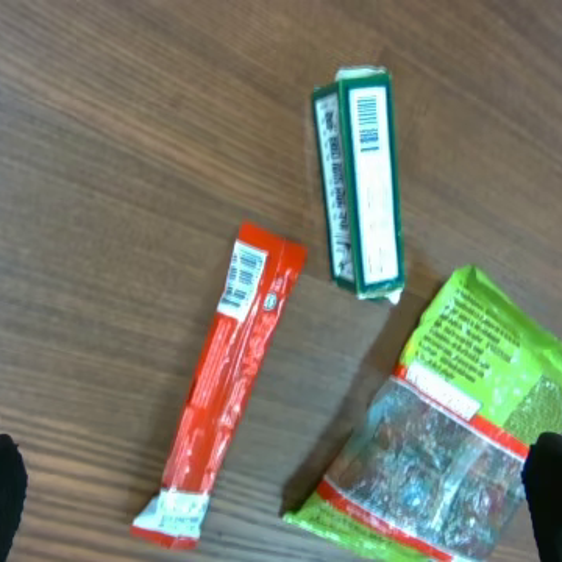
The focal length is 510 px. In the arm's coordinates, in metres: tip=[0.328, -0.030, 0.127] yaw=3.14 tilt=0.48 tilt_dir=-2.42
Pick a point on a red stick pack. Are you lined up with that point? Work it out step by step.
Red stick pack: pixel (267, 258)
Where the gripper would land: (160, 312)
Offset right in the picture ≈ 0.049 m
Offset up in the picture ≈ 0.023 m
Picture right, in the arm's axes = (cos(yaw), sin(yaw)) = (cos(3.14), sin(3.14)) = (-1.000, 0.002)
Picture up, in the arm's axes = (-sin(yaw), cos(yaw)) = (-0.002, -1.000)
Move = offset right · picture right + offset up · picture up = 0.049 · (-1.000, 0.002) + 0.023 · (-0.002, -1.000) = (-0.049, -0.023) m
Target = tip + move = (0.328, -0.030) + (-0.049, -0.023) = (0.279, -0.053) m
Distance to move = √((-0.049)² + (-0.023)²) = 0.054 m
Lined up (within 0.02 m)? 0.054 ≥ 0.02, so no
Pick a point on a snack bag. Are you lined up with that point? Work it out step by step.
Snack bag: pixel (417, 498)
Where the gripper would land: (160, 312)
Offset right in the picture ≈ 0.130 m
Offset up in the picture ≈ -0.107 m
Picture right, in the arm's axes = (cos(yaw), sin(yaw)) = (cos(3.14), sin(3.14)) = (-1.000, 0.002)
Picture up, in the arm's axes = (-sin(yaw), cos(yaw)) = (-0.002, -1.000)
Move = offset right · picture right + offset up · picture up = 0.130 · (-1.000, 0.002) + (-0.107) · (-0.002, -1.000) = (-0.130, 0.107) m
Target = tip + move = (0.328, -0.030) + (-0.130, 0.107) = (0.198, 0.077) m
Distance to move = √((-0.130)² + 0.107²) = 0.168 m
Lined up (within 0.02 m)? 0.168 ≥ 0.02, so no
